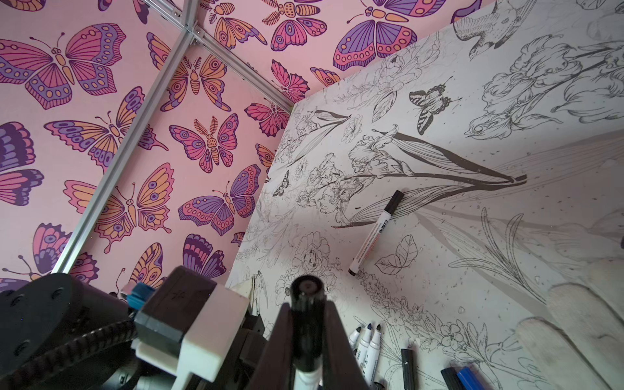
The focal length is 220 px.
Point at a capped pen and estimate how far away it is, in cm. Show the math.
Location: (376, 232)
Edges: (350, 273), (400, 191)
Apparent size = sqrt((400 - 350)**2 + (273 - 191)**2) = 96 px
Real size ~ 13.6 cm
Distance from the camera = focal length * real size / apparent size = 220 * 13.6 / 96 = 31.2 cm
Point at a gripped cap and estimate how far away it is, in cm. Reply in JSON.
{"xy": [307, 297], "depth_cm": 7.6}
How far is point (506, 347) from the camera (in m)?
0.193
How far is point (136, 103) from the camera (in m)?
0.611
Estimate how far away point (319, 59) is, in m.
0.594
